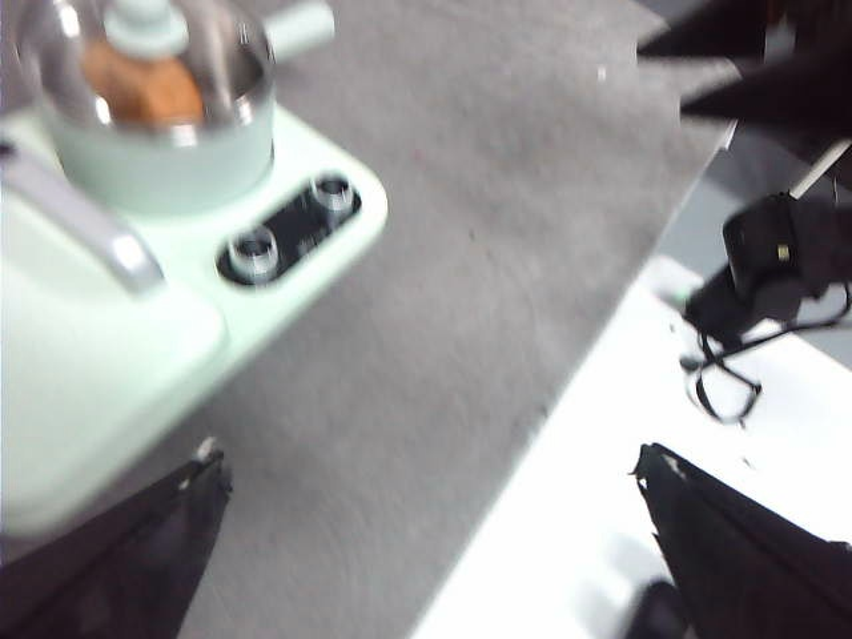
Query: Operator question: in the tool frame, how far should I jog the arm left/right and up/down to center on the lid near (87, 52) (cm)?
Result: left: 22.7 cm, up: 9.6 cm
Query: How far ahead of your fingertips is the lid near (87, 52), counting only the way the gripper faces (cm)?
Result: 32.4 cm
